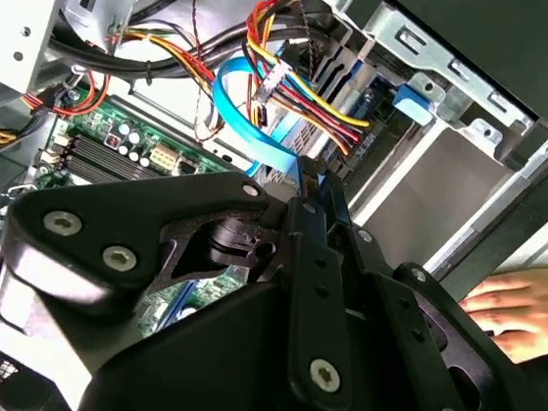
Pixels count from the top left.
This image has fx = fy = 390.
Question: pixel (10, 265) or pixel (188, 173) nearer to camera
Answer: Pixel (10, 265)

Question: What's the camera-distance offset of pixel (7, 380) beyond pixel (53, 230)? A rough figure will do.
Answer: 25 cm

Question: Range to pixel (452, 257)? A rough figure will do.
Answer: 19 cm

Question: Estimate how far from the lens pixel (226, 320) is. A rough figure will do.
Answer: 8 cm

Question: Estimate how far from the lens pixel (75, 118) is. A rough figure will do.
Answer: 31 cm

